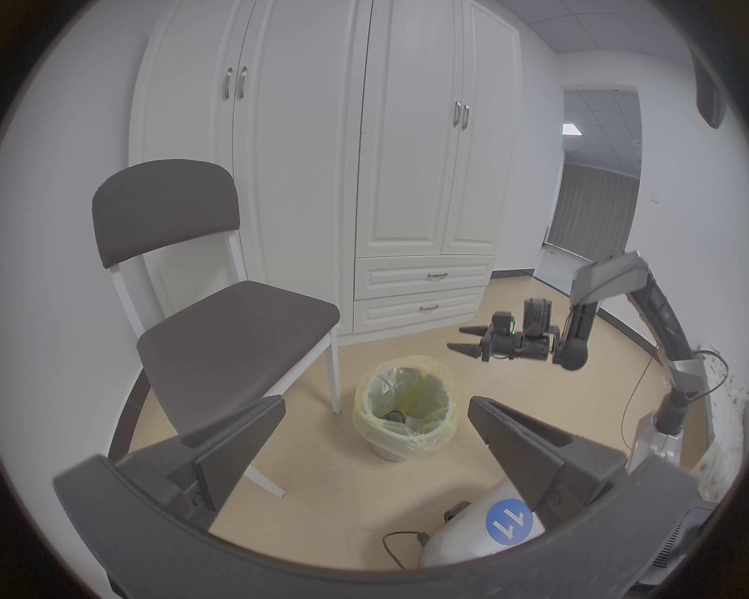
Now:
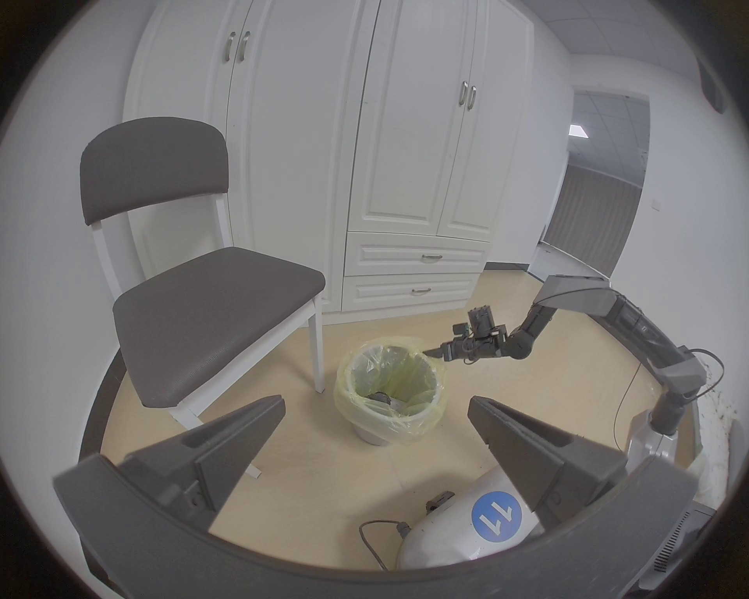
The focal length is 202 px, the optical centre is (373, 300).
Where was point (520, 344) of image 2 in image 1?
moved
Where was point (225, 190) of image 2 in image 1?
[236, 227]
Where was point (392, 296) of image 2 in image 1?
[401, 315]
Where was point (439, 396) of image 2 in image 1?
[452, 413]
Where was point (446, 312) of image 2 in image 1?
[454, 326]
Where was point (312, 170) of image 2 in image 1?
[318, 202]
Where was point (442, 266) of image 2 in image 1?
[448, 283]
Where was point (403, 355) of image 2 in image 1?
[415, 376]
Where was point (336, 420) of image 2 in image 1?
[354, 439]
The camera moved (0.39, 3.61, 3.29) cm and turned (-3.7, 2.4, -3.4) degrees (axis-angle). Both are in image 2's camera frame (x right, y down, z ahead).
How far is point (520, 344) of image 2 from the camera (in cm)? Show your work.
In image 1: it moved, so can't triangulate
Estimated depth ≈ 35.8 cm
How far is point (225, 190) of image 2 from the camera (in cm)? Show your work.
In image 1: (236, 227)
Lens distortion: too large to triangulate
Estimated depth ≈ 43.9 cm
